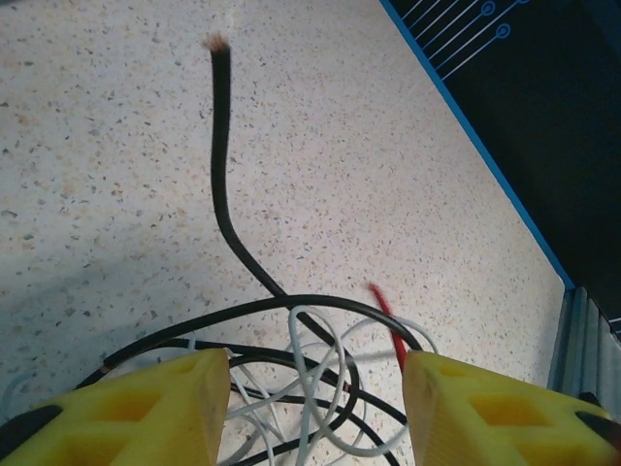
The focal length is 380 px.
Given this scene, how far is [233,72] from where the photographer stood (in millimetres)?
251

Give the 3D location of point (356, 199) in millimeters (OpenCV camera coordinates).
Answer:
(34, -24, 279)

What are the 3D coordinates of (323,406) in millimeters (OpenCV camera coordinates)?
(6, 83, 180)

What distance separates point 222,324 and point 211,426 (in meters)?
0.091

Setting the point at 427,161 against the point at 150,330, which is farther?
the point at 427,161

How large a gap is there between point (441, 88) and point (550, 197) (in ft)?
0.721

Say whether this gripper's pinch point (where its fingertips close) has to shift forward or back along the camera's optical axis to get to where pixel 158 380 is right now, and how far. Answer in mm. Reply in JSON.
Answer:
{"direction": "back", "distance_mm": 19}

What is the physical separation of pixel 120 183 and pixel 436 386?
0.507 ft

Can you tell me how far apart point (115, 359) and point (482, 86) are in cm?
57.2

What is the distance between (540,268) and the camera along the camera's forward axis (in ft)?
1.528

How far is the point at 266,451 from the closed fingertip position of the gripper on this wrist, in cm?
8.9

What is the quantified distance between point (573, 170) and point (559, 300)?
18.1 cm

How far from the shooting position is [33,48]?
17.0 centimetres

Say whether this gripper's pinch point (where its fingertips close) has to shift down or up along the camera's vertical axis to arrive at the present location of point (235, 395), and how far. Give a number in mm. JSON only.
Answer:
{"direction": "down", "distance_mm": 35}

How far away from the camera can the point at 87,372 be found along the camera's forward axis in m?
0.131

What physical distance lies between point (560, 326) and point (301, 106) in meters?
0.386

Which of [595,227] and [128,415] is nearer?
[128,415]

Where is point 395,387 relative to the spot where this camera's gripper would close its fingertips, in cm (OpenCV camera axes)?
(4.9, 5.7, 12.9)

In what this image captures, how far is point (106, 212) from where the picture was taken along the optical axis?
159 mm

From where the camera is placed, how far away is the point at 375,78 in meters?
0.392

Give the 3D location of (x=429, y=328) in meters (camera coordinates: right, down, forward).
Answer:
(0.085, 0.068, 0.268)

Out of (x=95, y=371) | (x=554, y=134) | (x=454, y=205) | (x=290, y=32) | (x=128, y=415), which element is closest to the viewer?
(x=128, y=415)

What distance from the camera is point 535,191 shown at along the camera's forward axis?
0.544 m

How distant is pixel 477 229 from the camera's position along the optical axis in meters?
0.395

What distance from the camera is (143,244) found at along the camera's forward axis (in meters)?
0.163

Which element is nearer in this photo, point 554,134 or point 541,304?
point 541,304

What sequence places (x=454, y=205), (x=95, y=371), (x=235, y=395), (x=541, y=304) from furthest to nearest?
1. (x=541, y=304)
2. (x=454, y=205)
3. (x=235, y=395)
4. (x=95, y=371)
